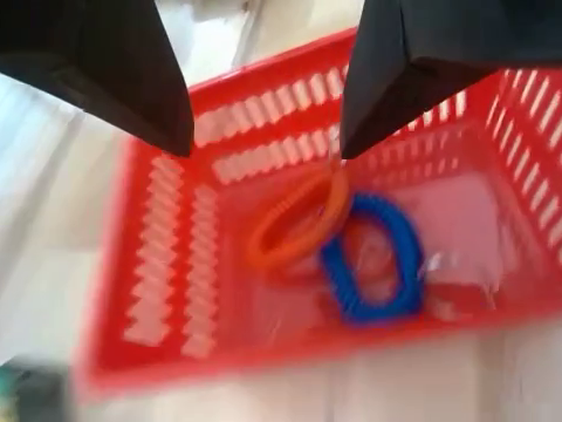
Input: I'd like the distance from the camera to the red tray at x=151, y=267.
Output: roughly 13.6 cm
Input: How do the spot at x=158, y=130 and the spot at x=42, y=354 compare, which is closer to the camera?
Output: the spot at x=158, y=130
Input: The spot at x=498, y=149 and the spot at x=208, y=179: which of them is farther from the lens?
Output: the spot at x=208, y=179
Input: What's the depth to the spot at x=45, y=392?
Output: roughly 16.0 cm
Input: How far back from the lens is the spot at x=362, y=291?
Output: roughly 14.3 cm
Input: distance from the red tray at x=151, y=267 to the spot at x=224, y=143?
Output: roughly 6.7 cm
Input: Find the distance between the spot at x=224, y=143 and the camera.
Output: roughly 17.4 cm
